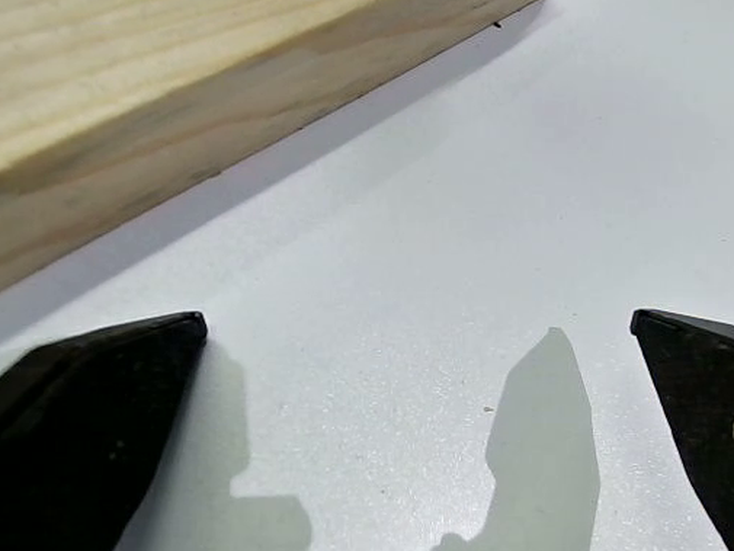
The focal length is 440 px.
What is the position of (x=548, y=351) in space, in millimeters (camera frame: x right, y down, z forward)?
(47, 19, 109)

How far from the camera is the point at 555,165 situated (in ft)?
0.449

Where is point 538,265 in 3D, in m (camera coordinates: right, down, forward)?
(0.048, -0.003, 0.120)

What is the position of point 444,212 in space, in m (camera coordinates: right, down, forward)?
(0.022, -0.018, 0.126)

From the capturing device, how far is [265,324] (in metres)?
0.107

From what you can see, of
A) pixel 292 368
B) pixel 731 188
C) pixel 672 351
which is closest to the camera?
pixel 672 351

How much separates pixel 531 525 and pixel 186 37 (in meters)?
0.131

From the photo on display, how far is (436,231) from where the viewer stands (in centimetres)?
12.3

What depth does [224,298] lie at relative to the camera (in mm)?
110

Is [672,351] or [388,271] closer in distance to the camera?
[672,351]

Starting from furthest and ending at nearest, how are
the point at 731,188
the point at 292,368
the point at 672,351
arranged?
the point at 731,188 > the point at 292,368 > the point at 672,351

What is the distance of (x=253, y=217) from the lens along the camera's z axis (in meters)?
0.120

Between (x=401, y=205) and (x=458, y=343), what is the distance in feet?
0.141

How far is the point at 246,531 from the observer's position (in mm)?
87

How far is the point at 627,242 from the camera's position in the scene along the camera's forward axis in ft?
0.408

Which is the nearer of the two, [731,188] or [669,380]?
[669,380]

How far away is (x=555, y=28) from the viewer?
16.5cm

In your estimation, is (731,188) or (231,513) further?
(731,188)

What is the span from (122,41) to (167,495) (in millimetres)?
94

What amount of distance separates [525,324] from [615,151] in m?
0.072

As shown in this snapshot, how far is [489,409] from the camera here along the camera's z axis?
10.2 centimetres

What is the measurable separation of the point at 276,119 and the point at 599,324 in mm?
104

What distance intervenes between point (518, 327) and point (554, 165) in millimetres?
58
